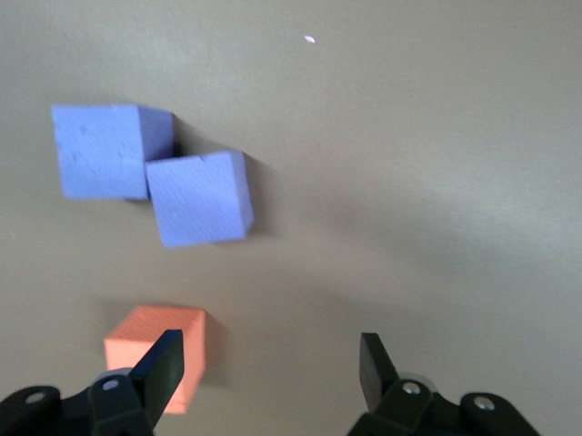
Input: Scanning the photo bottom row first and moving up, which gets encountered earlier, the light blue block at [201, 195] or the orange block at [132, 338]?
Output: the orange block
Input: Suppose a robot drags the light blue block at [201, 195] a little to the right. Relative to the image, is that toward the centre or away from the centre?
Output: toward the centre
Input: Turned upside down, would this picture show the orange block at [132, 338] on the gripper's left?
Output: no
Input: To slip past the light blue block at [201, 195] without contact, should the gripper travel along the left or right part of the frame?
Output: right
